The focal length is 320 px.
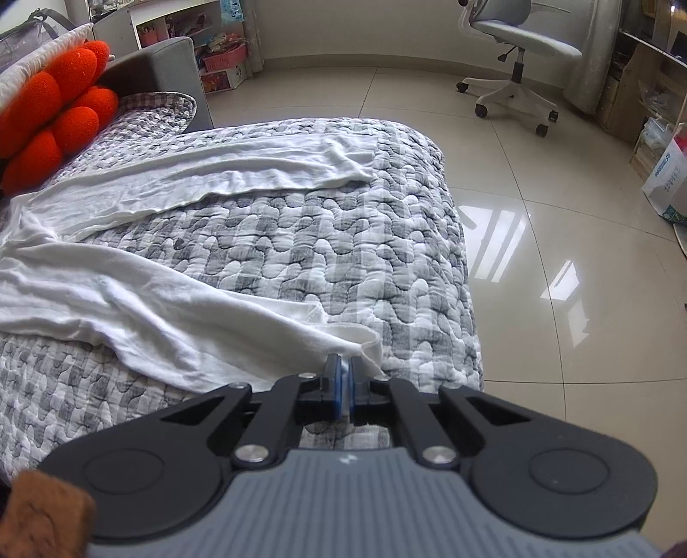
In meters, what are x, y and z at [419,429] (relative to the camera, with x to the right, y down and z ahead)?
(0.017, 0.032, 0.065)

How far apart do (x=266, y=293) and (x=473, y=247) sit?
666 millimetres

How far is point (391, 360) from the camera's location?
179 millimetres

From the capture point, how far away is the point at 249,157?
0.971ft

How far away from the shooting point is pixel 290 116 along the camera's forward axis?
1268 mm

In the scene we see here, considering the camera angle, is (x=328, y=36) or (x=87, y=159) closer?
(x=87, y=159)

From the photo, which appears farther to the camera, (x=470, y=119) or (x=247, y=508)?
(x=470, y=119)

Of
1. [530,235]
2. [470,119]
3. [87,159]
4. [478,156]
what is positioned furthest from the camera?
[470,119]

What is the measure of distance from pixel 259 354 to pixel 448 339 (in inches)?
4.67

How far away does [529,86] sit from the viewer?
148.8 cm

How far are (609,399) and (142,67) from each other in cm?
130.1

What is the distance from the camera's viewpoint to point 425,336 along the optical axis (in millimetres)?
193

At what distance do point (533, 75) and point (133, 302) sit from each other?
2262 millimetres

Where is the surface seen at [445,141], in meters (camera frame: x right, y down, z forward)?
(0.375, -0.536, 1.069)

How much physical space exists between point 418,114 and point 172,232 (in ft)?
4.20

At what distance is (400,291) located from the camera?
0.683 ft

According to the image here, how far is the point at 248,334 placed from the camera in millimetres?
176

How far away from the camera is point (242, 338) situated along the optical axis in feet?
0.59

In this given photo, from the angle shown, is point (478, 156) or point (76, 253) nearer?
point (76, 253)

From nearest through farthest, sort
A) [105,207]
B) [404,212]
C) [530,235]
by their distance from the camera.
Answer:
[404,212] < [105,207] < [530,235]

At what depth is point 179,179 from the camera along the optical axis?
12.05 inches

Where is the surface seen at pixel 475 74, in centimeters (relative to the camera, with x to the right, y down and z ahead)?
(81.9, -132.5, 156.0)

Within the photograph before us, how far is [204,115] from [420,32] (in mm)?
1516
